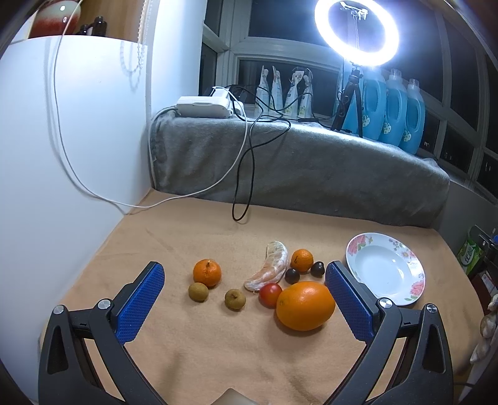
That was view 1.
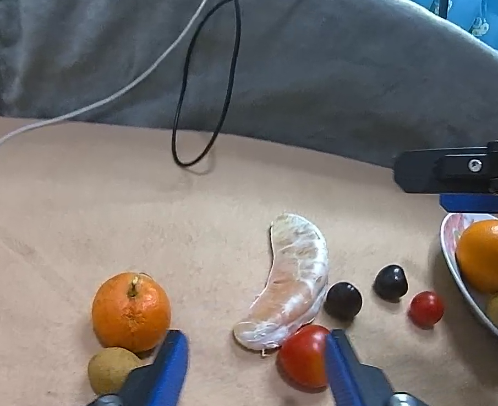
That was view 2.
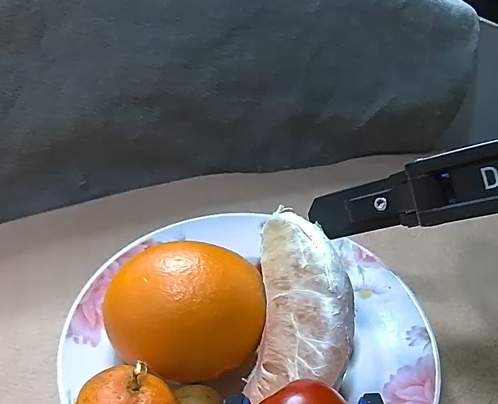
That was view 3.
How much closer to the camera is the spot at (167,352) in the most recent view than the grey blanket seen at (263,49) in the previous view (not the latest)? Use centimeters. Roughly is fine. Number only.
14
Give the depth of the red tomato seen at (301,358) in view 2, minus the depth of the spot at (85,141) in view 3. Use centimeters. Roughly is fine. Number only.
-13
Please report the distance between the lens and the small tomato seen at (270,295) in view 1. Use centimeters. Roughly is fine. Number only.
23
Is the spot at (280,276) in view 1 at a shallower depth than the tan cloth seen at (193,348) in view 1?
no
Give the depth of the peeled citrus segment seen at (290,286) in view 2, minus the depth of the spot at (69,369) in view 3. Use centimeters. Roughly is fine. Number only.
3
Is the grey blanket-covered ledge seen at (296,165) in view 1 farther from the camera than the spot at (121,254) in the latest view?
yes
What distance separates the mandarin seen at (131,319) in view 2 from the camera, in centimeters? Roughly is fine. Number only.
14
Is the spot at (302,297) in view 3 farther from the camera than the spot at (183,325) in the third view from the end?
no
